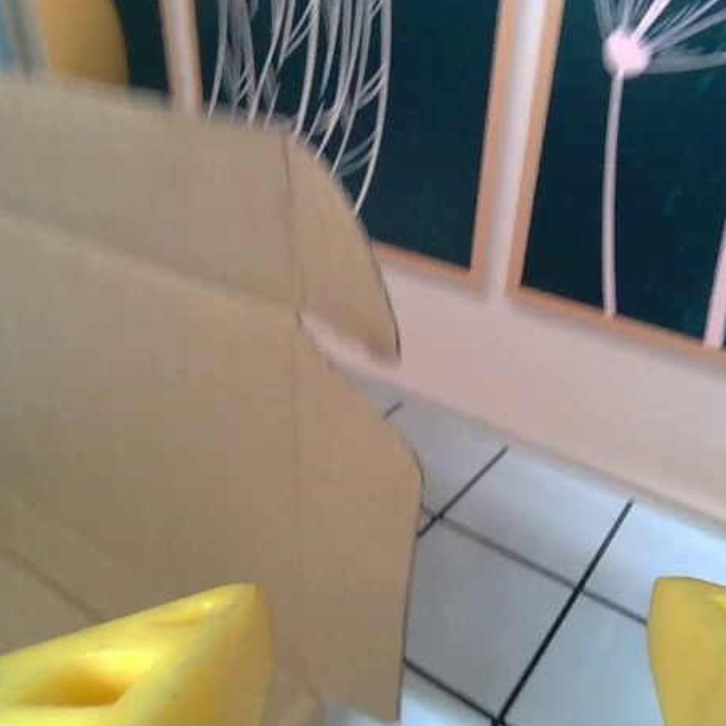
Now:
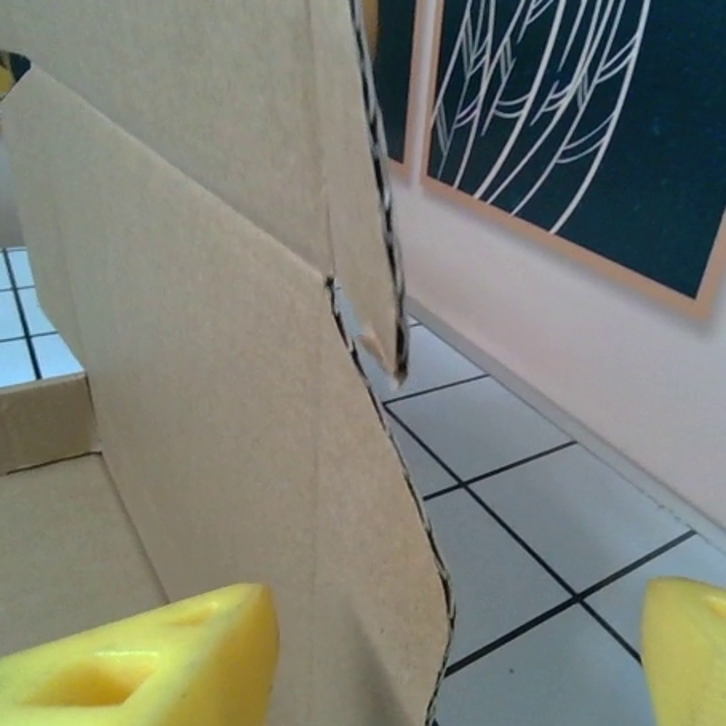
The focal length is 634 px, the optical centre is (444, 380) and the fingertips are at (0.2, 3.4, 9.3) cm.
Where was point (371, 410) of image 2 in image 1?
[362, 408]
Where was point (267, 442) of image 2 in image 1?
[237, 456]
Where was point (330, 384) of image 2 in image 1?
[308, 396]
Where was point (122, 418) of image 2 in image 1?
[17, 472]
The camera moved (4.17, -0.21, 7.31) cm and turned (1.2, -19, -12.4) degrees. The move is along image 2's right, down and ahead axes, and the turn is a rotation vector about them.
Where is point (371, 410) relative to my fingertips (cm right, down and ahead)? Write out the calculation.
Same point in image 1: (362, 408)
Lens distortion: small
With the camera's turn undone = (362, 408) rotated by (-1.2, 19, 12.4) degrees = (567, 426)
Parallax in x = 567 - 371 = 196 px
Pixels from centre = 567 - 444 = 123 px
Depth = (focal length * move right - pixels from centre * move ahead) / parallax = (634 * 4.17 - 123 * 7.31) / 196 = (2643.78 - 899.13) / 196 = 1744.65 / 196 = 8.9 cm
Right of the camera = (x - centre x) * depth / focal length = (371 - 444) * 8.9 / 634 = -1.0 cm
Down from the camera = (y - centre y) * depth / focal length = (410 - 380) * 8.9 / 634 = 0.4 cm
From the fingertips = (right, down, depth) - fingertips = (-1.0, 0.4, 8.9) - (0.2, 3.4, 9.3) = (-1.2, -3.0, -0.4) cm
Would the fingertips close on that exact spot? no
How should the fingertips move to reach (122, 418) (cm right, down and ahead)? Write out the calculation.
Same point in image 1: (17, 472)
Lens distortion: small
With the camera's turn undone = (17, 472) rotated by (-1.2, 19, 12.4) degrees = (264, 411)
Parallax in x = 264 - 122 = 142 px
Pixels from centre = 264 - 444 = -180 px
Depth = (focal length * move right - pixels from centre * move ahead) / parallax = (634 * 4.17 - (-180) * 7.31) / 142 = (2643.78 - (-1315.8)) / 142 = 3959.58 / 142 = 27.9 cm
Right of the camera = (x - centre x) * depth / focal length = (122 - 444) * 27.9 / 634 = -14.2 cm
Down from the camera = (y - centre y) * depth / focal length = (418 - 380) * 27.9 / 634 = 1.7 cm
From the fingertips = (right, down, depth) - fingertips = (-14.2, 1.7, 27.9) - (0.2, 3.4, 9.3) = (-14.4, -1.7, 18.6) cm
Would the fingertips close on that exact spot? no
